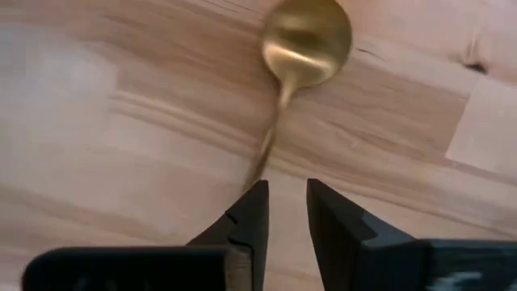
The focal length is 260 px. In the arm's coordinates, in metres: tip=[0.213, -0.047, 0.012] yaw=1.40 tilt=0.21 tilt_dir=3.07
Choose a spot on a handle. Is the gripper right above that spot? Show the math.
Handle: pixel (262, 162)
Going straight down, the gripper lands at: (284, 173)
Offset right in the image ≈ -0.011 m
Offset up in the image ≈ 0.006 m
Image right, in the arm's axes = (cos(yaw), sin(yaw)) = (cos(1.40), sin(1.40)) = (0.170, 0.985)
Image up, in the arm's axes = (-sin(yaw), cos(yaw)) = (-0.985, 0.170)
Move = offset right × image right + offset up × image up = -0.011 × (0.170, 0.985) + 0.006 × (-0.985, 0.170) = (-0.008, -0.010) m
New position = tip + move = (0.213, -0.047) + (-0.008, -0.010) = (0.205, -0.057) m
Length of the move = √((-0.008)² + (-0.010)²) = 0.013 m
Lined up (within 0.02 m)? 0.013 < 0.02, so yes
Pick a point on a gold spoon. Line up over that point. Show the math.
Gold spoon: pixel (303, 40)
Going straight down, the gripper lands at: (284, 173)
Offset right in the image ≈ 0.007 m
Offset up in the image ≈ 0.063 m
Image right, in the arm's axes = (cos(yaw), sin(yaw)) = (cos(1.40), sin(1.40)) = (0.170, 0.985)
Image up, in the arm's axes = (-sin(yaw), cos(yaw)) = (-0.985, 0.170)
Move = offset right × image right + offset up × image up = 0.007 × (0.170, 0.985) + 0.063 × (-0.985, 0.170) = (-0.061, 0.018) m
New position = tip + move = (0.213, -0.047) + (-0.061, 0.018) = (0.152, -0.029) m
Length of the move = √((-0.061)² + 0.018²) = 0.064 m
Lined up already (within 0.02 m)? 0.064 ≥ 0.02, so no
